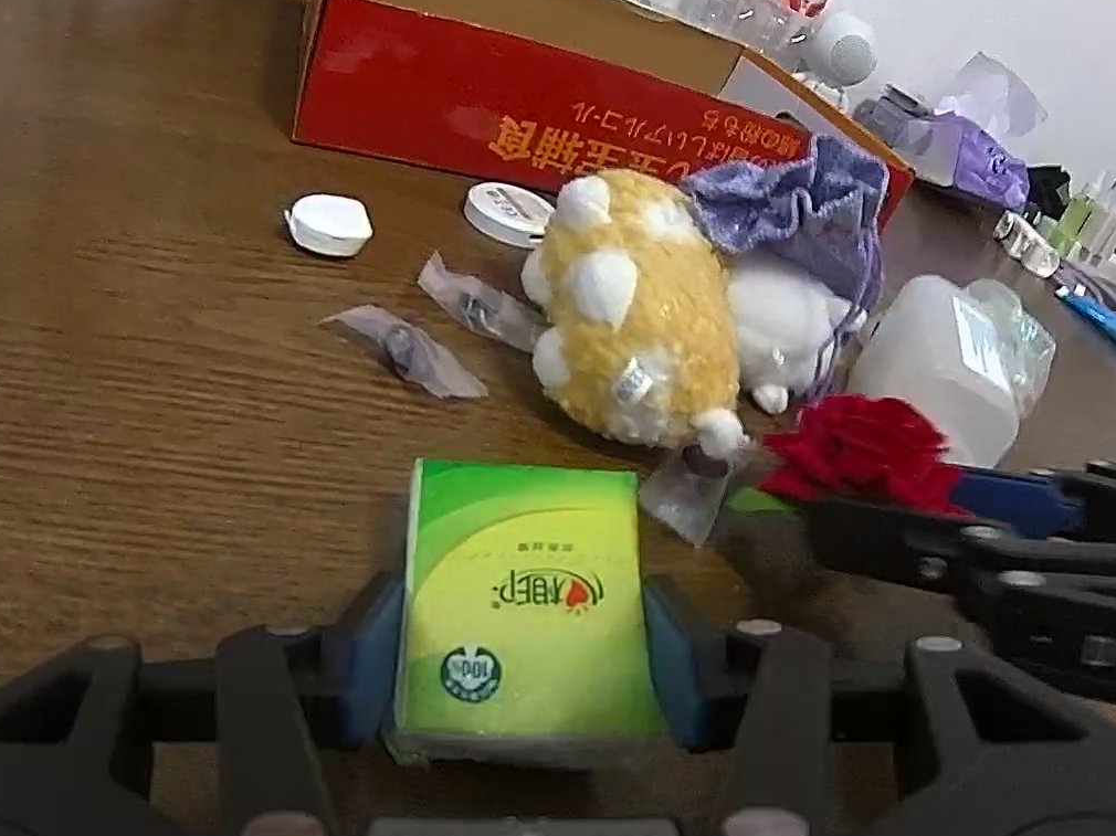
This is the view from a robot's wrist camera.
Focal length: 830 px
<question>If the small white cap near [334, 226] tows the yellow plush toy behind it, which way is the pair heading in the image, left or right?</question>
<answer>left</answer>
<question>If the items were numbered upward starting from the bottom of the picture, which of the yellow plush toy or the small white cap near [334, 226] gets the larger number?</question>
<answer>the small white cap</answer>
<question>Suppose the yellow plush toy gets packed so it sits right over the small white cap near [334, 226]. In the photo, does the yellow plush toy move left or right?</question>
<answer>left</answer>
